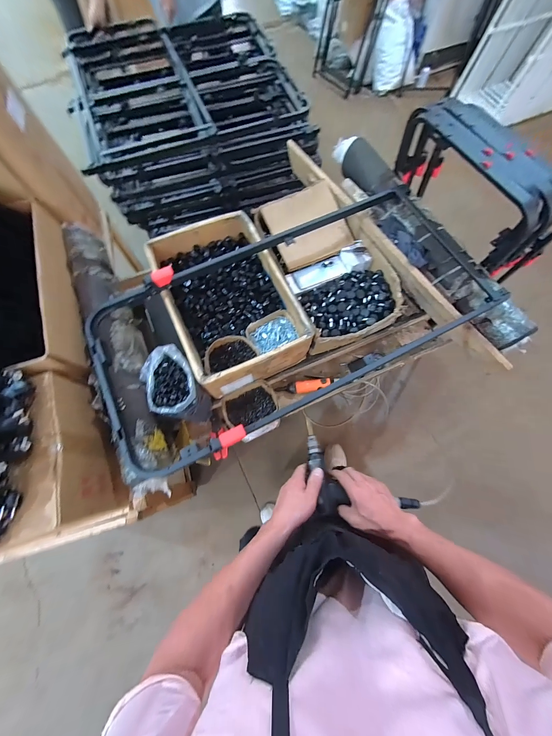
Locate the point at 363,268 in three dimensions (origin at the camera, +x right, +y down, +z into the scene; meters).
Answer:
(0.306, -0.348, 0.911)

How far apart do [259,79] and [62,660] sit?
9.917ft

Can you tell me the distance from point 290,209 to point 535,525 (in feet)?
6.486

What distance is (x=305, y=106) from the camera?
1.229 metres

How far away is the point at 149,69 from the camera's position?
148.4 cm

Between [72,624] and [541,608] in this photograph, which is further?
[72,624]

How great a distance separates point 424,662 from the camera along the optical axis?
22.8 centimetres

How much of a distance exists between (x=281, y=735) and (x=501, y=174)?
105.6 centimetres

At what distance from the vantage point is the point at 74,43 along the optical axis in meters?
1.319

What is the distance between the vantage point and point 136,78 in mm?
1497

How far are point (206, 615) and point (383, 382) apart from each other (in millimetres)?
1386

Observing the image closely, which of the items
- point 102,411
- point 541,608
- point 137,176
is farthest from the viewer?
point 137,176

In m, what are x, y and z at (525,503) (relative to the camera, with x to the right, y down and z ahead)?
(1.305, 0.707, 1.368)

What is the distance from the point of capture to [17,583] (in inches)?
46.45

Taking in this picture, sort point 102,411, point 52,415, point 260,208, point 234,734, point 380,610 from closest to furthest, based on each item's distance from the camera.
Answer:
point 234,734
point 380,610
point 52,415
point 102,411
point 260,208

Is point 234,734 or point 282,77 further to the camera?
point 282,77

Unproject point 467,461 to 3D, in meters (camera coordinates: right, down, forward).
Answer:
(1.062, 0.517, 1.447)

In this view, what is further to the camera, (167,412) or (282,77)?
(282,77)

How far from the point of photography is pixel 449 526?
1.471 m

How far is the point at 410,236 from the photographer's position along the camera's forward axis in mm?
839

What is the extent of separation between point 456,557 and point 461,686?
25.1 cm

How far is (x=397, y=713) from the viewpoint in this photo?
7.85 inches

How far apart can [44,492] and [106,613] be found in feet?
3.747
